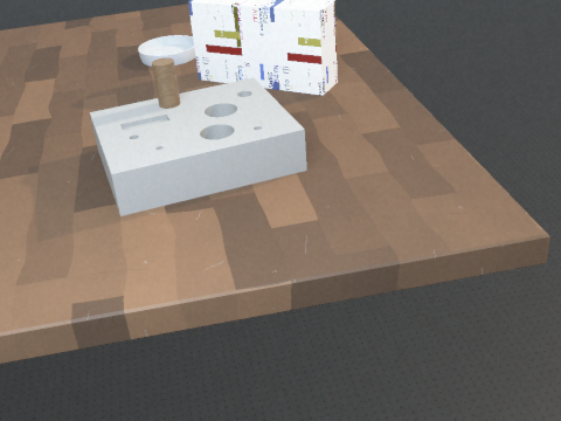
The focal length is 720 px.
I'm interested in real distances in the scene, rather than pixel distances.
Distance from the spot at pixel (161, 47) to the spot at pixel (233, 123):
39 cm
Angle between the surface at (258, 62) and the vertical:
0 deg
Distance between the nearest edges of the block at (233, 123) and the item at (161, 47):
21 cm
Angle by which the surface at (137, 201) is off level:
90 deg
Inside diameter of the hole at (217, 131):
3 cm
